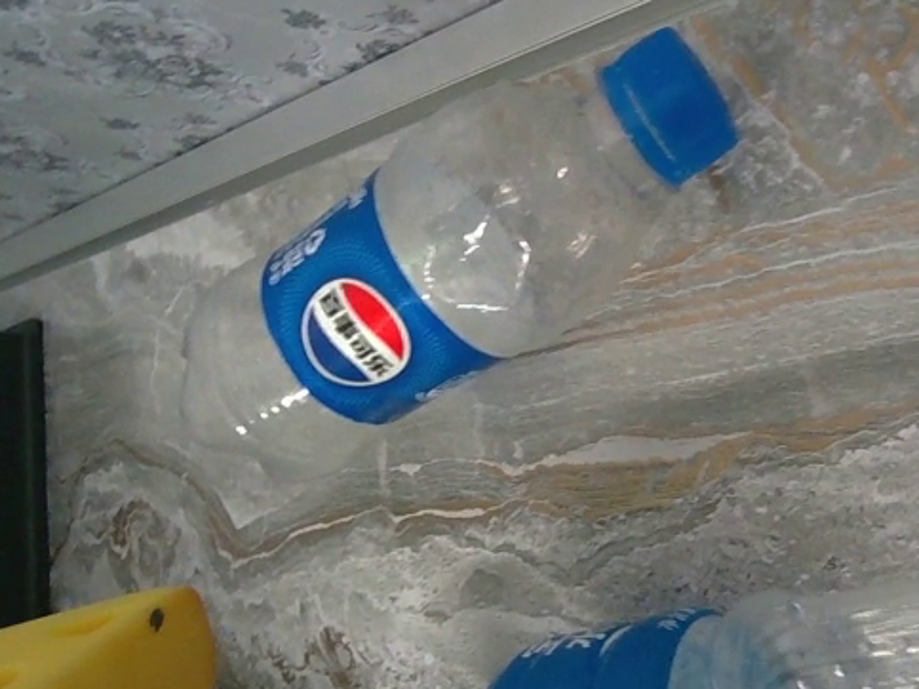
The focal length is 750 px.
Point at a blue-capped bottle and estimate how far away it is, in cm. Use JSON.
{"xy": [508, 216], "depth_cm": 15.6}
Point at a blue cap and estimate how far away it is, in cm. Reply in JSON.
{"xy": [668, 105], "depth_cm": 14.8}
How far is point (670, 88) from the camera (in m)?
0.148
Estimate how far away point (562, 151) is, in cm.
15.9
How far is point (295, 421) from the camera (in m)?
0.185
